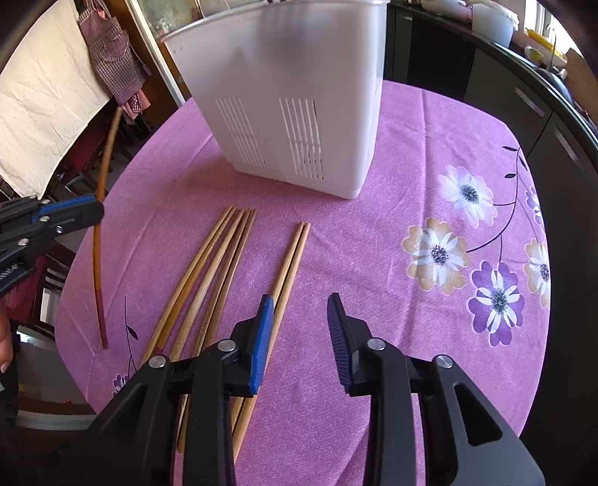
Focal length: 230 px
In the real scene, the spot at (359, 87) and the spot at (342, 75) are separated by 1 centimetre, point to point.
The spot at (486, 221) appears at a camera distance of 16 centimetres.
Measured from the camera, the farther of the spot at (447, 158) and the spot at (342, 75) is the spot at (447, 158).
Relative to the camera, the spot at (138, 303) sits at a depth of 18 centimetres.
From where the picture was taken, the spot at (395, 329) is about 14 centimetres away.
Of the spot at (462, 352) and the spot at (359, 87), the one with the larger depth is the spot at (462, 352).
